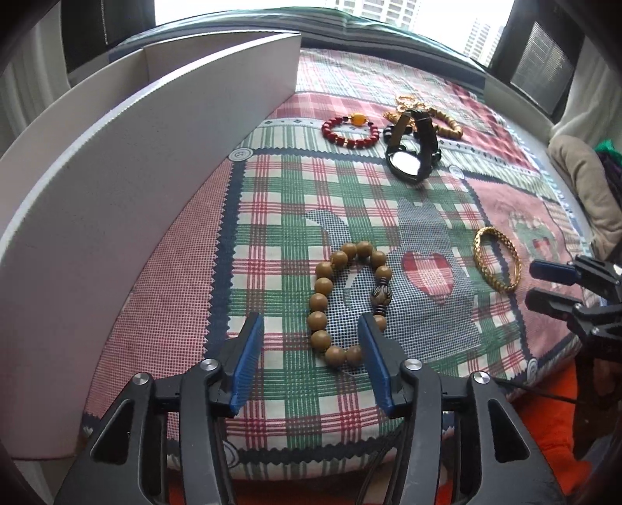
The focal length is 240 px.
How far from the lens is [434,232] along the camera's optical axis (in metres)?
0.182

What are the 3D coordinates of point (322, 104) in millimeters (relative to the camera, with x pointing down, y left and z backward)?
(-204, -18, -272)

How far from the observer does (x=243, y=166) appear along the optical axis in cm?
19.4

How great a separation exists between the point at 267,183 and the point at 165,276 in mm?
106

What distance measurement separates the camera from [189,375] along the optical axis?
0.068 metres

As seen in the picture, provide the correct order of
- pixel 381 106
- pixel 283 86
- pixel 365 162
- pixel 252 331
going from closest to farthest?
pixel 252 331 → pixel 365 162 → pixel 283 86 → pixel 381 106

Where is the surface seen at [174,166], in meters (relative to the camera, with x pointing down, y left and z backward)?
(-0.062, 0.091, -0.135)

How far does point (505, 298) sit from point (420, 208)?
0.116 meters

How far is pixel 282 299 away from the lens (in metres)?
0.140

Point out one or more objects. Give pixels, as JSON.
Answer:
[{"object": "wooden bead bracelet", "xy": [350, 301]}]

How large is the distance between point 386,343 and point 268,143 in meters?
0.205

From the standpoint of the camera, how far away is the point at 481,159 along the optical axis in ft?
0.880

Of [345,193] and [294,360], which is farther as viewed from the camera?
[345,193]

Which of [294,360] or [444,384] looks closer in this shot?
[444,384]

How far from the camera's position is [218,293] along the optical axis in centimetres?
13.6

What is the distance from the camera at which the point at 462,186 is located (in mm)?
220

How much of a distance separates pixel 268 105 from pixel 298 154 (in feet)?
0.300

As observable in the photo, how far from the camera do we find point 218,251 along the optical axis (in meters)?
0.151
